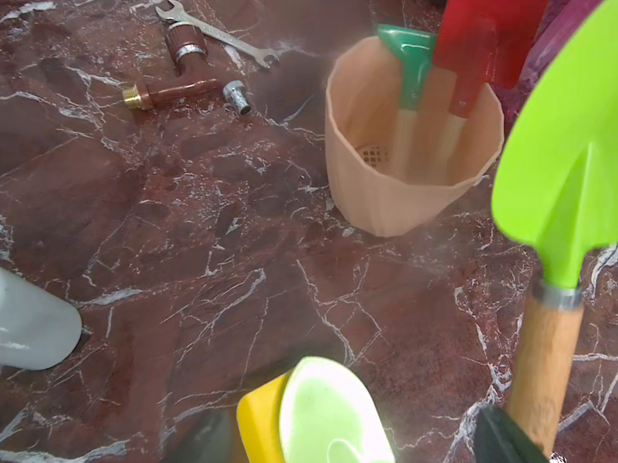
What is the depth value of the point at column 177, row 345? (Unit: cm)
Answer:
~33.1 cm
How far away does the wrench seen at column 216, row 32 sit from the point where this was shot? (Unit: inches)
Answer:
~17.5 in
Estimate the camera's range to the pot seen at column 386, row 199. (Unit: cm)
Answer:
~28.1 cm
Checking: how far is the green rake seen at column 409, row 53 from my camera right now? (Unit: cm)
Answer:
~30.3 cm
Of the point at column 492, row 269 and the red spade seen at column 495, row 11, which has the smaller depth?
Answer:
the red spade seen at column 495, row 11
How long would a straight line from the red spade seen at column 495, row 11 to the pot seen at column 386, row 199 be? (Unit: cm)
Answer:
~14.7 cm
